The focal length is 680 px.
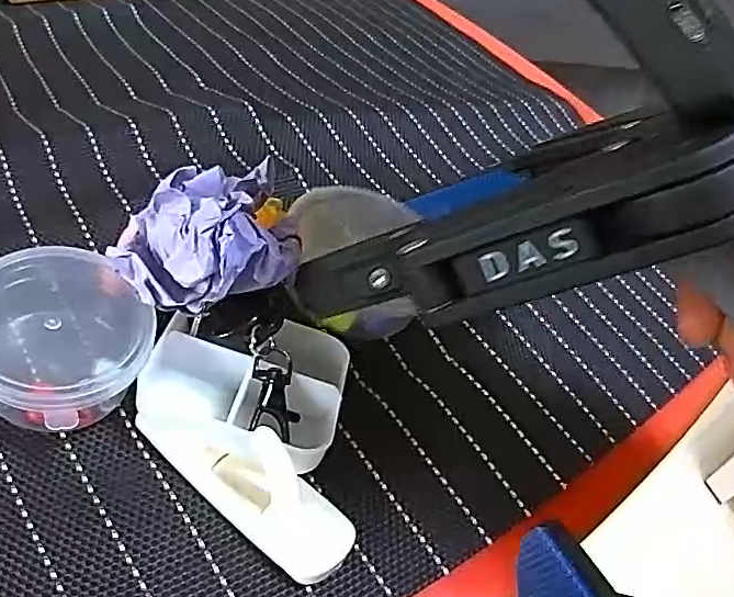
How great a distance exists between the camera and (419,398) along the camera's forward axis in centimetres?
23.4

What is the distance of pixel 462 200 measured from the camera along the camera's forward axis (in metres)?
0.238

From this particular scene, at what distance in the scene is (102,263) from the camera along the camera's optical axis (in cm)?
19.4

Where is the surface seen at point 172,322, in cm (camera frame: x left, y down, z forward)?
(5.9, 0.7, 20.0)

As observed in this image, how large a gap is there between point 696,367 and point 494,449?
0.496 ft

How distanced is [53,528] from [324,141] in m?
0.232

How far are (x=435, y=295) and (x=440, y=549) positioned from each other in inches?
3.48

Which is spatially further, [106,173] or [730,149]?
[106,173]

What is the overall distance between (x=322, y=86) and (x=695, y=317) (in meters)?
0.267

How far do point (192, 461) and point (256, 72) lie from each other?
0.857 ft

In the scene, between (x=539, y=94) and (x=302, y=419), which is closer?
(x=302, y=419)

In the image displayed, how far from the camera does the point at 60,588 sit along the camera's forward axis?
0.146 meters

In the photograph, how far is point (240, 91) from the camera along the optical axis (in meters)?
0.347

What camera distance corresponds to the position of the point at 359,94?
0.382 meters

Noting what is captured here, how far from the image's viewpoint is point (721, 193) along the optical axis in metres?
0.117

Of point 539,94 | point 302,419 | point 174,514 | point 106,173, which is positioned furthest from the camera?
point 539,94

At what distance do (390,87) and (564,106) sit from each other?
156 mm

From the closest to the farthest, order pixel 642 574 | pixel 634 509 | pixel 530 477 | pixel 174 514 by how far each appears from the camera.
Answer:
1. pixel 174 514
2. pixel 530 477
3. pixel 642 574
4. pixel 634 509

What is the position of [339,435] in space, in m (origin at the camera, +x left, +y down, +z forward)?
(0.008, 0.043, 0.212)

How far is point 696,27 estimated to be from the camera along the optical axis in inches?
4.72

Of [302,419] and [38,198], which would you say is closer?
[302,419]

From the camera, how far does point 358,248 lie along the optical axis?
0.193m

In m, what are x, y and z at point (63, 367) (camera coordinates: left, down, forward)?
(0.083, 0.018, 0.171)
